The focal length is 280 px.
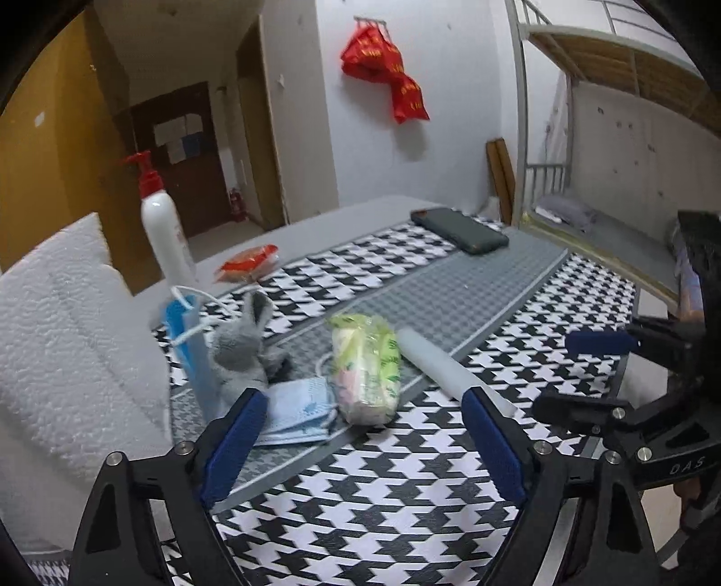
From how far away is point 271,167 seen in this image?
2333mm

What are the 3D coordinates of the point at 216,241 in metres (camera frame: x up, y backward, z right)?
(0.827, -2.795, -1.684)

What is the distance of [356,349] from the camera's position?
176 millimetres

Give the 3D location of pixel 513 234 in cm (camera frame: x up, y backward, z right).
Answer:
(12.6, -38.0, 24.0)

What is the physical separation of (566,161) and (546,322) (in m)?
2.161

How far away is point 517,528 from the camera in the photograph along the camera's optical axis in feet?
0.132

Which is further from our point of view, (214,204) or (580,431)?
(214,204)

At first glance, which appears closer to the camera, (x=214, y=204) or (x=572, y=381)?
(x=572, y=381)

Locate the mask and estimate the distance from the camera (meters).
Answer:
(298,413), 0.162 meters

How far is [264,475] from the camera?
142 millimetres

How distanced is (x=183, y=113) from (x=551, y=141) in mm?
3931

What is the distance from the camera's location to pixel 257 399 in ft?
0.339

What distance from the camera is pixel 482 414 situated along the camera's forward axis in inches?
3.55

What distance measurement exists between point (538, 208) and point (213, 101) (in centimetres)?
371.8

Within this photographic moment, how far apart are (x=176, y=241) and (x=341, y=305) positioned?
0.639ft

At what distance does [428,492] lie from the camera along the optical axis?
127mm

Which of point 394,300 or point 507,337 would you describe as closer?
point 507,337

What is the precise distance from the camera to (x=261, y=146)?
217.3 centimetres
